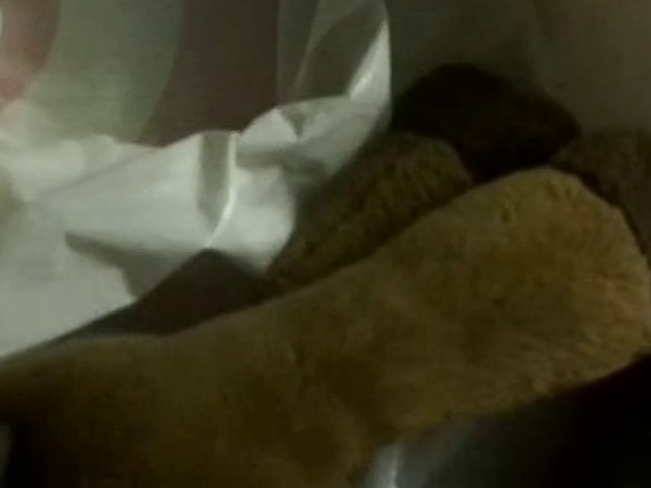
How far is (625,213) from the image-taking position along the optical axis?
15.6 cm

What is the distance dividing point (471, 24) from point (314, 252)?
5.0 cm

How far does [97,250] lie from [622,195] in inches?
2.77

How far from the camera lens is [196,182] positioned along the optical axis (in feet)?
0.547

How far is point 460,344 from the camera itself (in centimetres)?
14.6

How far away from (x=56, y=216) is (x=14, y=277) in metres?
0.011

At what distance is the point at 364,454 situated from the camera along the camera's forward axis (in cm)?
14.5

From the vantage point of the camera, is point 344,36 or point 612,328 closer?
point 612,328

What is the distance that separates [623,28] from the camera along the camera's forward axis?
0.188 metres

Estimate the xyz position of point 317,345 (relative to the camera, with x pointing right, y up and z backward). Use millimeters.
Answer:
(-1, -13, -144)

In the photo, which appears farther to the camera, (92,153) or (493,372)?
(92,153)

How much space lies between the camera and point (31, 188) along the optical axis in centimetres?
16.1

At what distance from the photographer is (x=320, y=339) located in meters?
0.144

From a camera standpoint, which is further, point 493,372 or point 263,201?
point 263,201

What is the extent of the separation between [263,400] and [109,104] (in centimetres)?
6.9

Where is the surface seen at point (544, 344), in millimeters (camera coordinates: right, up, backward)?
(26, -13, -149)

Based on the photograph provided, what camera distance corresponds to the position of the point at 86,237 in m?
0.160

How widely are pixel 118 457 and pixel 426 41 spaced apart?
0.301 ft

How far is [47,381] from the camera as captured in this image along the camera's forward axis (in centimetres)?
14.0

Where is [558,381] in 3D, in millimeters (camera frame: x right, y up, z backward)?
(29, -18, -153)

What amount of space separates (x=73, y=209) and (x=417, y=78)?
6.3cm
